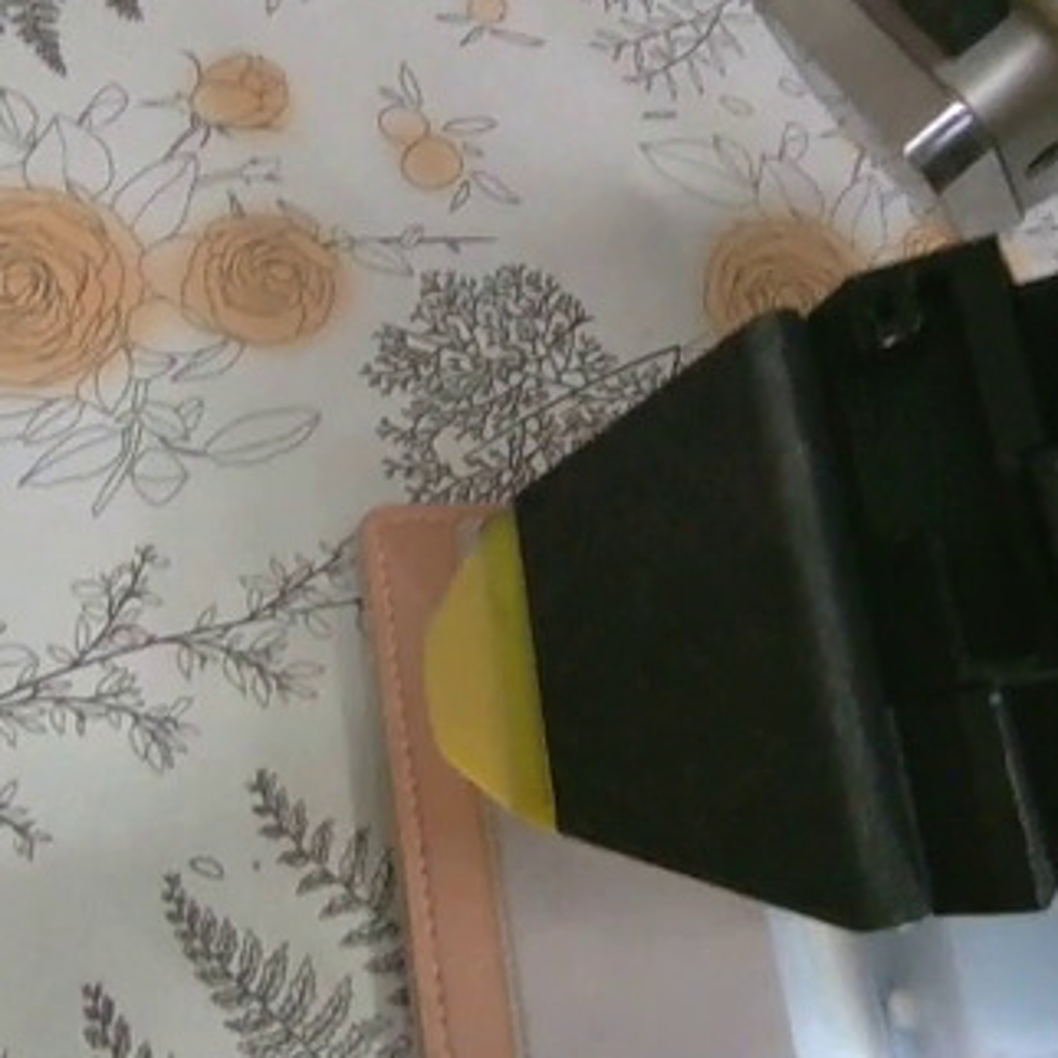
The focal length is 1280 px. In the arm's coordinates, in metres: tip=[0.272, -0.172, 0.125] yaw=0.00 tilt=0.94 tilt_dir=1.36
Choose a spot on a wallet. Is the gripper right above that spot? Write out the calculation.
Wallet: at (632, 1023)
Spot straight below the gripper: (285, 953)
Gap right in the picture ≈ 0.054 m
Gap up in the picture ≈ -0.011 m
Picture right, in the arm's axes = (cos(yaw), sin(yaw)) = (cos(0.00), sin(0.00)) = (1.000, 0.000)
Picture up, in the arm's axes = (-sin(yaw), cos(yaw)) = (0.000, 1.000)
Move = gap right · picture right + gap up · picture up = 0.054 · (1.000, 0.000) + (-0.011) · (0.000, 1.000) = (0.054, -0.011) m
New position = tip + move = (0.272, -0.172) + (0.054, -0.011) = (0.326, -0.183) m
Length of the move = √(0.054² + (-0.011)²) = 0.055 m
Lined up (within 0.02 m)? 0.055 ≥ 0.02, so no
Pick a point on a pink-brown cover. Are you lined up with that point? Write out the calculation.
Pink-brown cover: at (415, 540)
Spot straight below the gripper: (285, 953)
Gap right in the picture ≈ 0.019 m
Gap up in the picture ≈ 0.064 m
Picture right, in the arm's axes = (cos(yaw), sin(yaw)) = (cos(0.00), sin(0.00)) = (1.000, 0.000)
Picture up, in the arm's axes = (-sin(yaw), cos(yaw)) = (0.000, 1.000)
Move = gap right · picture right + gap up · picture up = 0.019 · (1.000, 0.000) + 0.064 · (0.000, 1.000) = (0.019, 0.064) m
New position = tip + move = (0.272, -0.172) + (0.019, 0.064) = (0.291, -0.108) m
Length of the move = √(0.019² + 0.064²) = 0.067 m
Lined up (within 0.02 m)? 0.067 ≥ 0.02, so no
